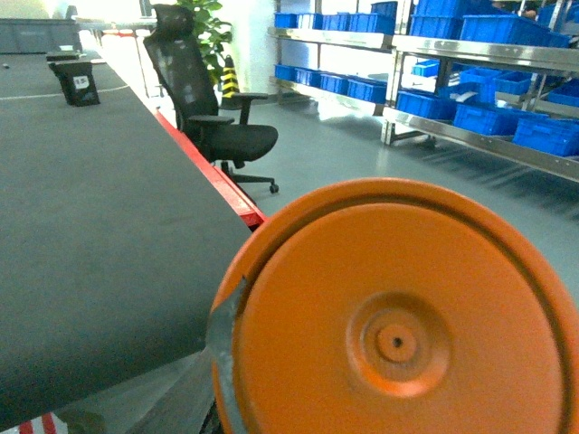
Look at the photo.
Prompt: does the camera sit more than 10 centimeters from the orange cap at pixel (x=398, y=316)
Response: No

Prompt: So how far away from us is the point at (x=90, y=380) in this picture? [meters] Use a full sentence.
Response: In camera coordinates, the point at (x=90, y=380) has a depth of 0.376 meters.

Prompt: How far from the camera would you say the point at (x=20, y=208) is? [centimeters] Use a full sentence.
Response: The camera sees the point at (x=20, y=208) at a depth of 60.3 centimeters.

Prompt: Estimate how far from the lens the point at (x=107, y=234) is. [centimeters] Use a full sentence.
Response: The point at (x=107, y=234) appears at a camera distance of 53.7 centimeters.

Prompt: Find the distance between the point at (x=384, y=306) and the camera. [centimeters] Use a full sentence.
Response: The point at (x=384, y=306) lies at roughly 8.0 centimeters from the camera.

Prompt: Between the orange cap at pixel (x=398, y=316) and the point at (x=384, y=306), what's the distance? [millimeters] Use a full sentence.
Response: The distance separating the orange cap at pixel (x=398, y=316) and the point at (x=384, y=306) is roughly 3 millimeters.

